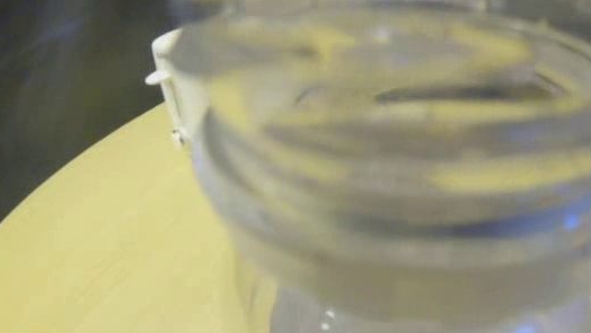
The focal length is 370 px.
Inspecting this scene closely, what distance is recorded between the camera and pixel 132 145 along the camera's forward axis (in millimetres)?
530

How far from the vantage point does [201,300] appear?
27.3cm

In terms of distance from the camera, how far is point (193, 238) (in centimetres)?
33.3

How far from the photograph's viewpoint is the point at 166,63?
35.6 cm

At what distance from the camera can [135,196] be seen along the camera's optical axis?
16.32 inches

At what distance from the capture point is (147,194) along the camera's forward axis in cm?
41.3

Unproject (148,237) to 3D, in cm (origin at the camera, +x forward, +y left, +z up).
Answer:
(35.1, 15.5, -7.0)

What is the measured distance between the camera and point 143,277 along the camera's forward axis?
310 millimetres

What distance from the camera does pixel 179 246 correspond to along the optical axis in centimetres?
32.9

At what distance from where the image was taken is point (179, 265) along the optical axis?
0.310 m

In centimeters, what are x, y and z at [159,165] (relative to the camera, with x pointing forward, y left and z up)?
(45.8, 17.8, 1.0)
